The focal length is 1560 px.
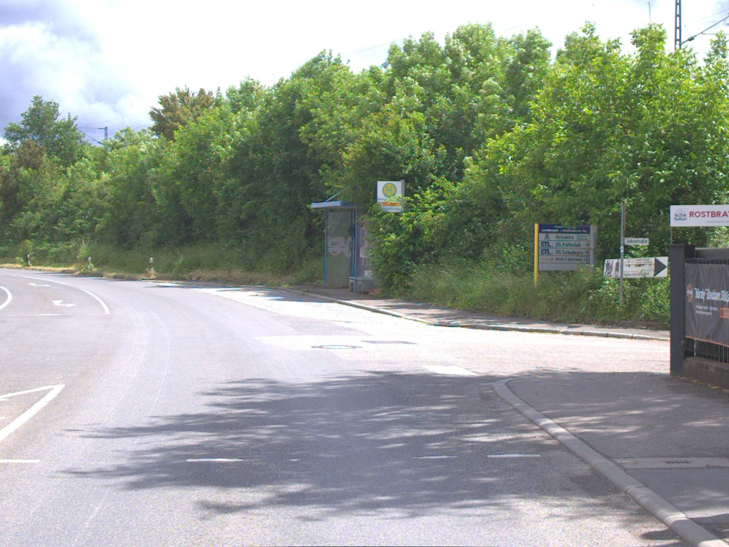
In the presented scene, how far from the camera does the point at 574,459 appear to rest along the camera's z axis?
11.0 meters

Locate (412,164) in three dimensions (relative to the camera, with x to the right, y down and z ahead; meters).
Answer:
(1.41, -3.16, 45.82)

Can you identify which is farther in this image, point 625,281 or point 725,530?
point 625,281

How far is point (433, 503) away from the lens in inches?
362

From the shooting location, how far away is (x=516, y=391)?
15.8 m

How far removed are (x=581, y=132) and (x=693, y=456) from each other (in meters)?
27.2

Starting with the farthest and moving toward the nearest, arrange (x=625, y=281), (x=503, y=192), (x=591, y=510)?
1. (x=503, y=192)
2. (x=625, y=281)
3. (x=591, y=510)

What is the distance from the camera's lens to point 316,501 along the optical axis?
9288 mm

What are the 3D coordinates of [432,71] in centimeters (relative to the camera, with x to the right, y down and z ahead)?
(216, -642, 5004)

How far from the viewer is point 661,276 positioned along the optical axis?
3400 cm

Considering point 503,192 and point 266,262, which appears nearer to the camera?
point 503,192

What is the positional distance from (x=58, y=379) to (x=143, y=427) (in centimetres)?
488

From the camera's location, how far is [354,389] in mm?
16477

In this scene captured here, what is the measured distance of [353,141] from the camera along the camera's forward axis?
55.8m

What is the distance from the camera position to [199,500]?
30.4 ft

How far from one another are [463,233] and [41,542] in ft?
117

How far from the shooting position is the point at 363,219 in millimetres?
52447

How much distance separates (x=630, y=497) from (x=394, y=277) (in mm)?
36463

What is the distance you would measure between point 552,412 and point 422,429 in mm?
1659

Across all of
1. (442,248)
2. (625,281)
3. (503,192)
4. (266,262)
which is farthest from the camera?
(266,262)

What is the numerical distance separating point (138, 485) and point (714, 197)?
2788cm

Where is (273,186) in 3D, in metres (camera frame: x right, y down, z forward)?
(-3.66, -3.47, 62.80)
